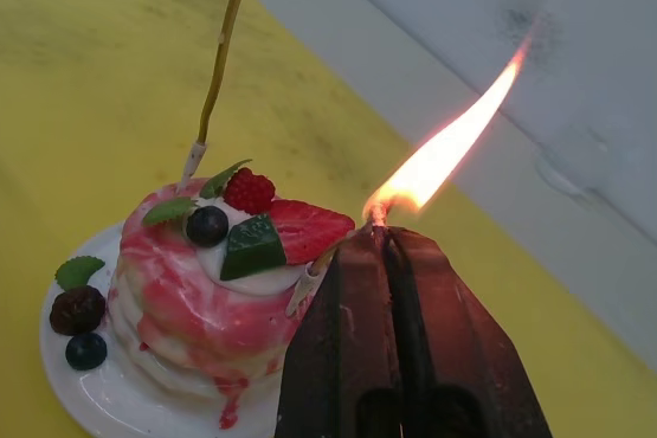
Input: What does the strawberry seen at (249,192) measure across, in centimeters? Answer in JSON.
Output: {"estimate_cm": 1.7}
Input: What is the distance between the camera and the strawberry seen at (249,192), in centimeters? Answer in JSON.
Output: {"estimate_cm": 17.3}
